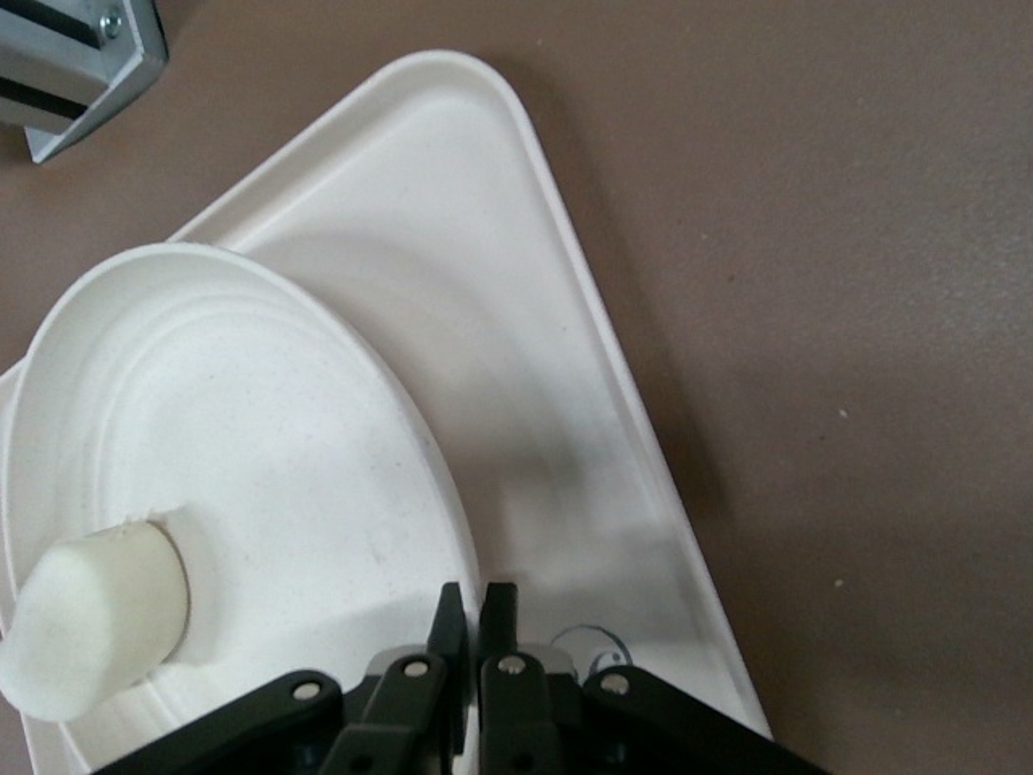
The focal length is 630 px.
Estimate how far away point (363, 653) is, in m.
0.179
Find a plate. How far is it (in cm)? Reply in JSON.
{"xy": [191, 396], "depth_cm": 19.9}
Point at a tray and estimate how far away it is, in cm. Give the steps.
Location: (410, 209)
Opposite edges: (310, 128), (714, 590)
Apparent span = sqrt((714 - 310)**2 + (590 - 128)**2) = 614 px
Actual span ~ 16.7 cm
Distance = focal length * actual span / apparent span = 630 * 16.7 / 614 = 17.1 cm
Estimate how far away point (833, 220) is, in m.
0.136
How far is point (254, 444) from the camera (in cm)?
19.1
